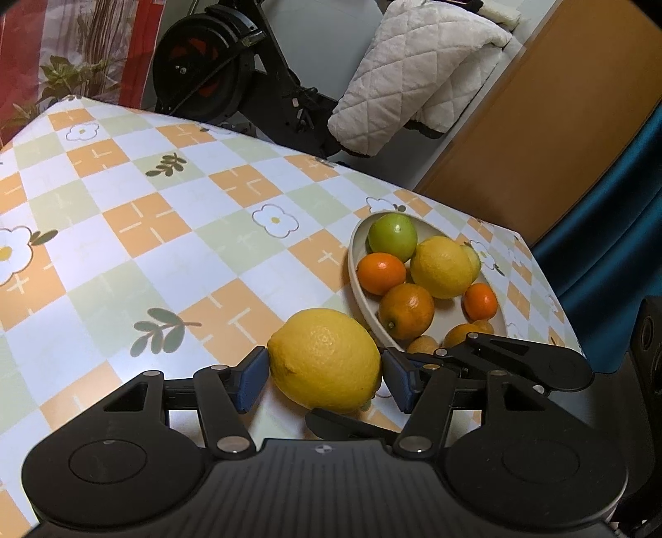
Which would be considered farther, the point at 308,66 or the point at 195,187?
the point at 308,66

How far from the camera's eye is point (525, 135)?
0.49 metres

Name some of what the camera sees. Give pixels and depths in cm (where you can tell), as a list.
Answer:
- big lemon [325,359]: 13.9 cm
- fruit bowl [361,294]

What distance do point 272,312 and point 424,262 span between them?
13.9cm

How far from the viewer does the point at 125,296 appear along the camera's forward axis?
0.556 feet

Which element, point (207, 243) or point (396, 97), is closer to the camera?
point (207, 243)

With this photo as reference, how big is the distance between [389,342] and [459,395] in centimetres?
11.6

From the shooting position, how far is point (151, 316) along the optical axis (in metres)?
0.17

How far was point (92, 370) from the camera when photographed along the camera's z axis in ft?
0.44

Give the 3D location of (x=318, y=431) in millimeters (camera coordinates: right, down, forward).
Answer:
(-3, 75, 142)

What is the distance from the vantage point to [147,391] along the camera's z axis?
0.08 metres

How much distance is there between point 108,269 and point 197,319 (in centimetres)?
7.4

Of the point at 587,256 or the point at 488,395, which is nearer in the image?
the point at 488,395

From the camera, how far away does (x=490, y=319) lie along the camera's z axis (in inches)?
12.04

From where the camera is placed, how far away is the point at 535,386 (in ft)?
0.42

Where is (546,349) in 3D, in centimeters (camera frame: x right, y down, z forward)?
(13.5, 4.2, 14.9)

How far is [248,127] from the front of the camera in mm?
1144

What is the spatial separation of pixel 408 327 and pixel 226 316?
127 mm
